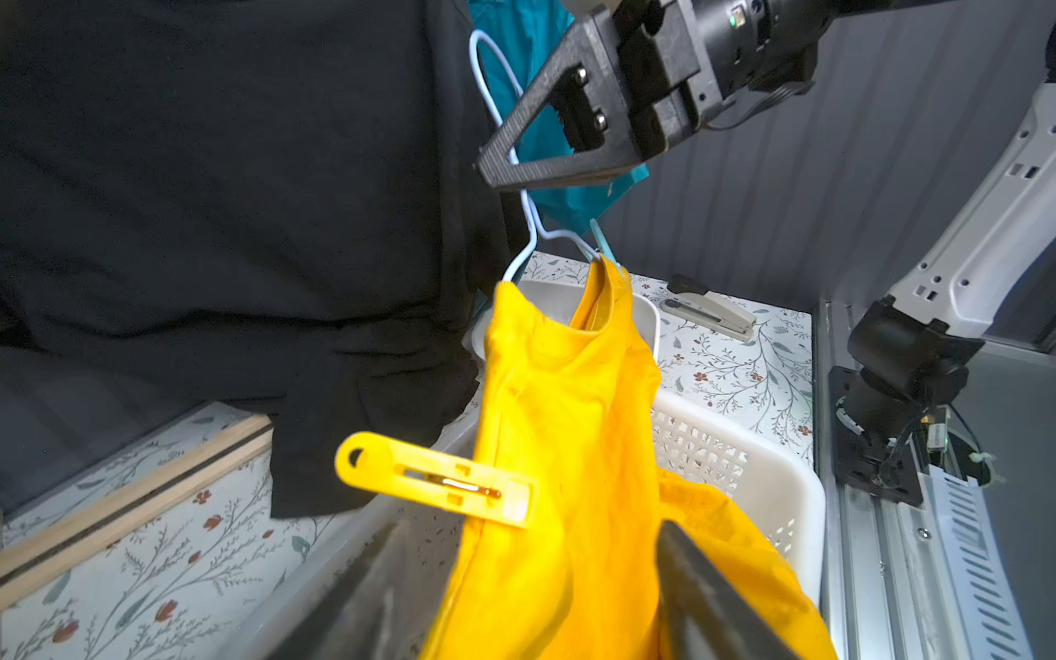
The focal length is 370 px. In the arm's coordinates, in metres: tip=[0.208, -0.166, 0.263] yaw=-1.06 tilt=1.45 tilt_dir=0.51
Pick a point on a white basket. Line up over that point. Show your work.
White basket: at (743, 457)
Where the gripper would land: below the image
Error right in the image ≈ 0.179 m
Error up in the image ≈ 0.154 m
Image right, in the arm's axes = (cos(yaw), sin(yaw)) = (cos(-1.06), sin(-1.06)) = (0.489, -0.872)
Image up, in the arm's axes = (-sin(yaw), cos(yaw)) = (0.872, 0.489)
Move = error right · image right + error up · image up = 0.179 · (0.489, -0.872) + 0.154 · (0.872, 0.489) = (0.222, -0.081) m
Target = tip + move = (0.208, -0.166) + (0.222, -0.081) = (0.430, -0.247) m
Distance to move = √(0.222² + (-0.081)²) = 0.236 m
Already lined up (within 0.02 m)? 0.236 ≥ 0.02, so no
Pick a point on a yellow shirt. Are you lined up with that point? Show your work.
Yellow shirt: at (571, 428)
Where the gripper would land: below the image
Error right in the image ≈ 0.020 m
Error up in the image ≈ 0.070 m
Image right, in the arm's axes = (cos(yaw), sin(yaw)) = (cos(-1.06), sin(-1.06)) = (0.489, -0.872)
Image up, in the arm's axes = (-sin(yaw), cos(yaw)) = (0.872, 0.489)
Move = error right · image right + error up · image up = 0.020 · (0.489, -0.872) + 0.070 · (0.872, 0.489) = (0.071, 0.017) m
Target = tip + move = (0.208, -0.166) + (0.071, 0.017) = (0.279, -0.149) m
Distance to move = √(0.071² + 0.017²) = 0.073 m
Lined up (within 0.02 m)? 0.073 ≥ 0.02, so no
